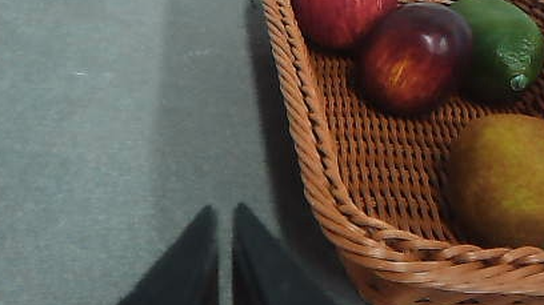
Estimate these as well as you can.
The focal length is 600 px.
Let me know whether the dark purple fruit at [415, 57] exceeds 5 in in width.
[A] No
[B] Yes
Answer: [A] No
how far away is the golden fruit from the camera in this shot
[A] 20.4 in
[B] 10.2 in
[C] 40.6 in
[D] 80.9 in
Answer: [B] 10.2 in
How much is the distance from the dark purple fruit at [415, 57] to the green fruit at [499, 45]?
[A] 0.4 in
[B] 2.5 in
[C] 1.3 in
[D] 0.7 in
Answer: [B] 2.5 in
